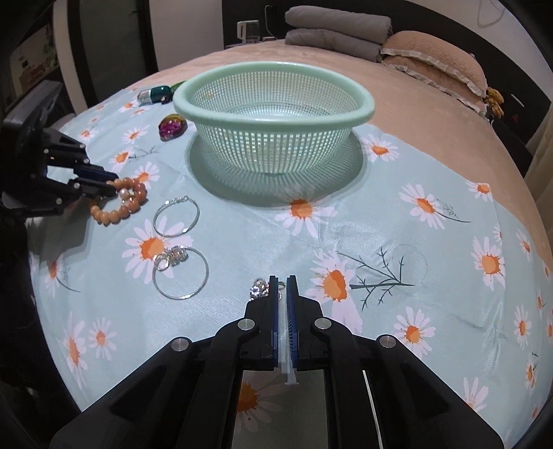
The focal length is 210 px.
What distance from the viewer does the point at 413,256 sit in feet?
0.499

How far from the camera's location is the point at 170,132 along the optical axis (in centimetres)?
24.4

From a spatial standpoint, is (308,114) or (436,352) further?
(308,114)

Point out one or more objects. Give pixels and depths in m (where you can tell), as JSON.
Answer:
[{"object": "ring hoop", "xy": [180, 272]}, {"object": "sparkly charm", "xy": [259, 288], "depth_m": 0.141}]

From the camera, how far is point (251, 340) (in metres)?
0.073

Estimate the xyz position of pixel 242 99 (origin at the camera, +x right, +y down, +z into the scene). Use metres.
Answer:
(-0.048, -0.190, 0.265)

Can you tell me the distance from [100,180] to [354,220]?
27.1 cm

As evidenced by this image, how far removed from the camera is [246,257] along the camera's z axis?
15.6cm

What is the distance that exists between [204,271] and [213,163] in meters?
0.123

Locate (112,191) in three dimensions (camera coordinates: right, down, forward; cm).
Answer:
(-17.9, -4.2, 18.1)

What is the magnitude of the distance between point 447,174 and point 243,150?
27.2 cm

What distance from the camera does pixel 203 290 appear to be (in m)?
0.139

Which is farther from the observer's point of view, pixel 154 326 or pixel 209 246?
pixel 209 246

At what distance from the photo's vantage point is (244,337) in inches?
2.83

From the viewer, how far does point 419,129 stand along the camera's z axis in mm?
292

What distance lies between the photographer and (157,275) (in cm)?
14.2

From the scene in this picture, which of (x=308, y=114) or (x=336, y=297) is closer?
(x=336, y=297)

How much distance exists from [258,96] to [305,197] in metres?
0.195
